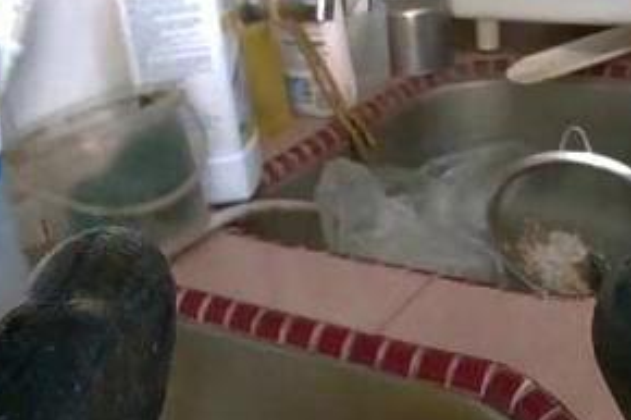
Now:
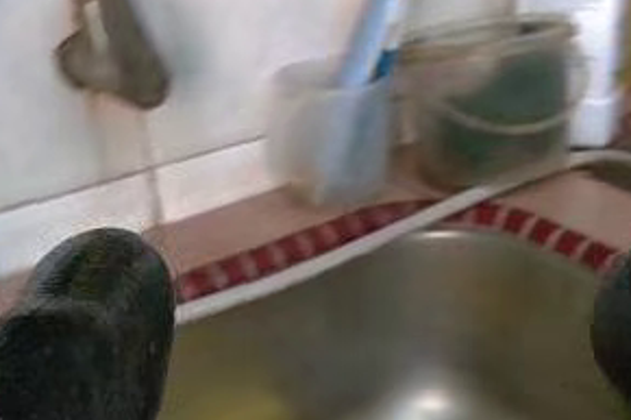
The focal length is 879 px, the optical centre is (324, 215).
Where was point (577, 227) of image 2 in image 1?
[223, 291]
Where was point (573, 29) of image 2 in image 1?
[188, 93]
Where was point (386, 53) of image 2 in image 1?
out of view
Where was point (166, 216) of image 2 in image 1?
out of view
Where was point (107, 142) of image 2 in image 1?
out of view
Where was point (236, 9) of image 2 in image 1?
out of view
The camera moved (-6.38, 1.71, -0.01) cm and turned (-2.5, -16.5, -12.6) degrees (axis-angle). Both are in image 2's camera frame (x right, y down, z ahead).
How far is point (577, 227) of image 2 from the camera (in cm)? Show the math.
Same point in image 1: (223, 291)
Lens distortion: small
Without the rotation = (223, 291) rotated by (2.5, 16.5, 12.6) degrees = (466, 257)
Parallax in x = 466 - 577 = -111 px
Pixels from centre = 466 - 324 = 142 px
Depth = (focal length * move right - pixels from centre * move ahead) / parallax = (879 * (-6.38) - 142 * (-0.01)) / (-111) = (-5608.02 - (-1.42)) / (-111) = -5606.6 / (-111) = 50.5 cm
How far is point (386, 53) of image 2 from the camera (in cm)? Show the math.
Same point in image 1: out of view, so can't triangulate
Estimated depth: about 51.5 cm
